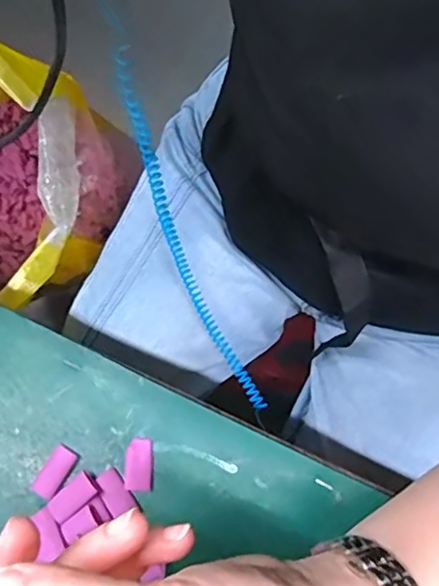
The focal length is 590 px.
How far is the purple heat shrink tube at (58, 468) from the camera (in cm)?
29.6
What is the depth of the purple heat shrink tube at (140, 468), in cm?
29.6
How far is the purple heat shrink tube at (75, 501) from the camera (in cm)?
28.8
